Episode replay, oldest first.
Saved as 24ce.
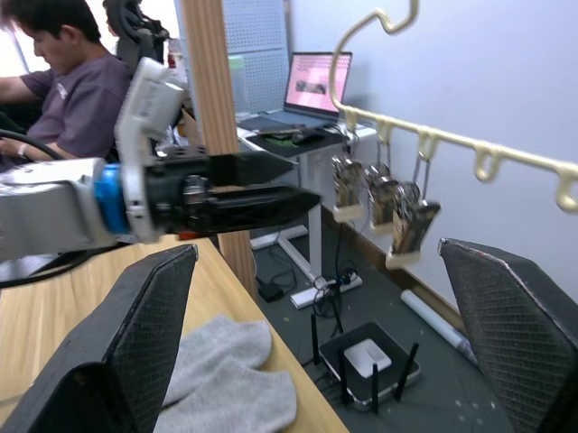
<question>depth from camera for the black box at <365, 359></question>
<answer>About 1029 millimeters.</answer>
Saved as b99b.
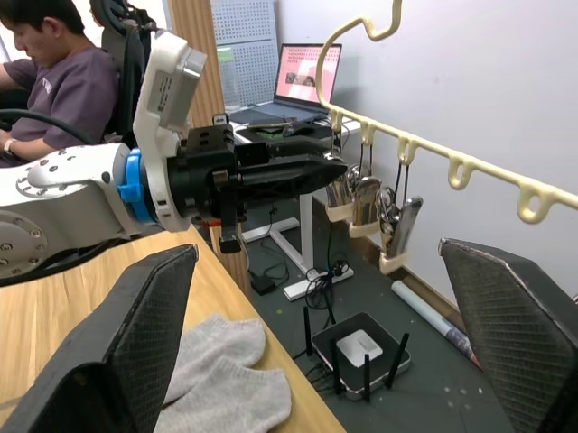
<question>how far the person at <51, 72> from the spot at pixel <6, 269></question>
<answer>The distance is about 1073 millimeters.</answer>
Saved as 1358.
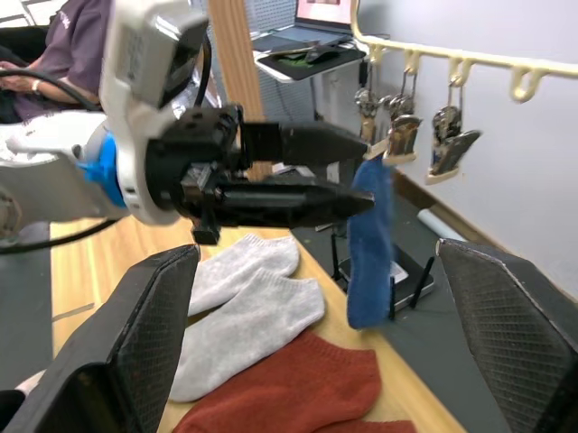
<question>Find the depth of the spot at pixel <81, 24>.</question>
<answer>The spot at pixel <81, 24> sits about 1002 millimeters away.</answer>
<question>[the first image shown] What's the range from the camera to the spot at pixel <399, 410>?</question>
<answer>The spot at pixel <399, 410> sits about 965 millimeters away.</answer>
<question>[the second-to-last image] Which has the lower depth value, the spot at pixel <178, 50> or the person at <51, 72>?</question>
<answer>That's the spot at pixel <178, 50>.</answer>
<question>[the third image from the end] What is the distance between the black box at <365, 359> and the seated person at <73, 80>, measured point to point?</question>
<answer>About 1196 millimeters, straight-line.</answer>
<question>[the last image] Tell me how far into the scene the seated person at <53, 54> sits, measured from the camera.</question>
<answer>Somewhere near 1075 millimeters.</answer>
